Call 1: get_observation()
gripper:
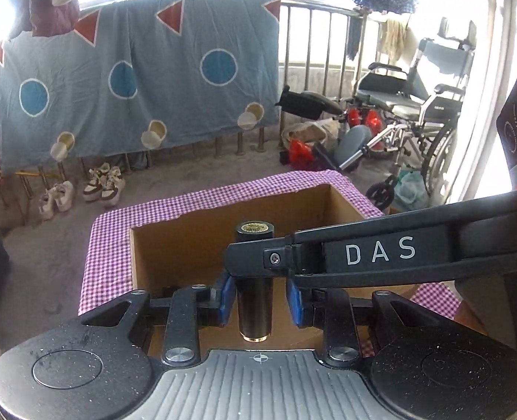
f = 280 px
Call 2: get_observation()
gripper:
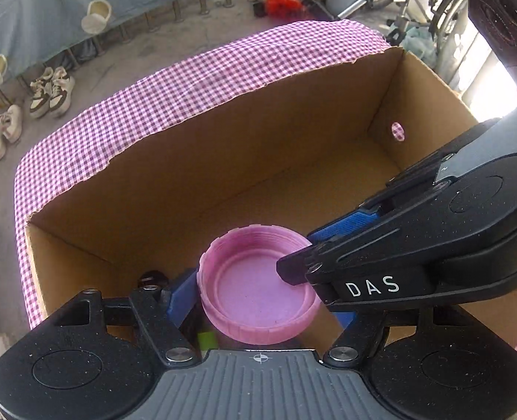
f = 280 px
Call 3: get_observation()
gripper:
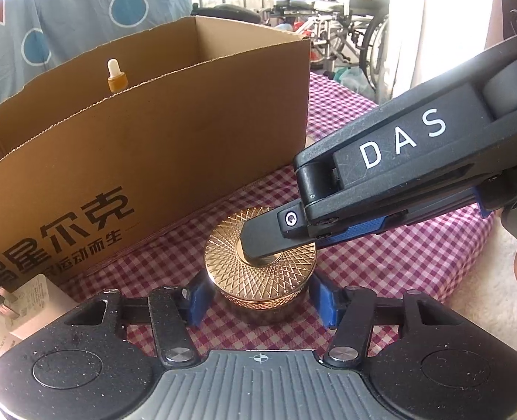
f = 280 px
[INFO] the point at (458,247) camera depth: 166 mm.
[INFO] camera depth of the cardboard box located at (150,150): 149 mm.
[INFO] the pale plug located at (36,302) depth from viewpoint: 109 mm.
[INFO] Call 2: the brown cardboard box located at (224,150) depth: 184 mm.
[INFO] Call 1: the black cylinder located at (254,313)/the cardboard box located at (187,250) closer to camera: The black cylinder.
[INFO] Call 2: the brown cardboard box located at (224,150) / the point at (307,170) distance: 89 mm.
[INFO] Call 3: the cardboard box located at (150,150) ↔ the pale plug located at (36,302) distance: 111 mm.
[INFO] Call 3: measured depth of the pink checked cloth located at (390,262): 166 mm.
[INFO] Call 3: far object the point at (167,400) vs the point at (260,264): The point at (260,264).
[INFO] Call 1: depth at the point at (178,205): 540 mm.
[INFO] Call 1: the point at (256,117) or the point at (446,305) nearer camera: The point at (446,305).
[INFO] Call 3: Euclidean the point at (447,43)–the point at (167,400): 1140 mm.
